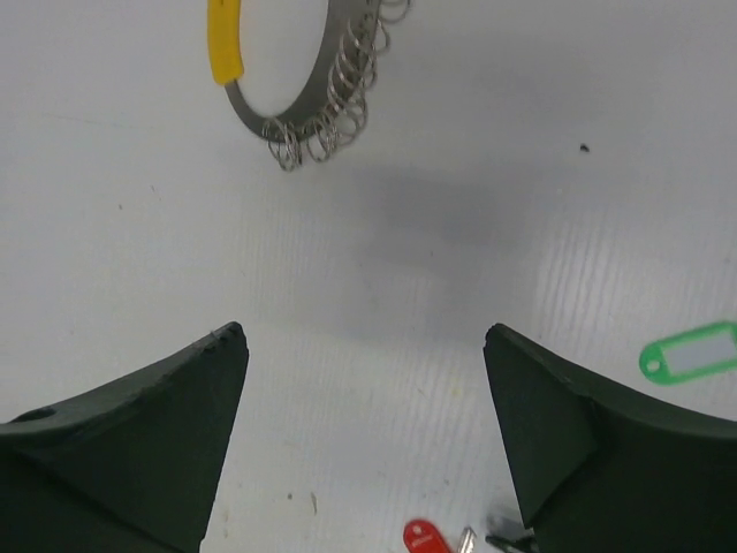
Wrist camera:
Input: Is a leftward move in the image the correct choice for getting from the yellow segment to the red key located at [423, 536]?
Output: No.
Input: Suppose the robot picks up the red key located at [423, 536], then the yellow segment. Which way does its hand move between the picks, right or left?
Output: Left.
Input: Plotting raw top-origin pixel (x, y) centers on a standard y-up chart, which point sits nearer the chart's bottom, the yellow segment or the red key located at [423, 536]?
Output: The yellow segment.
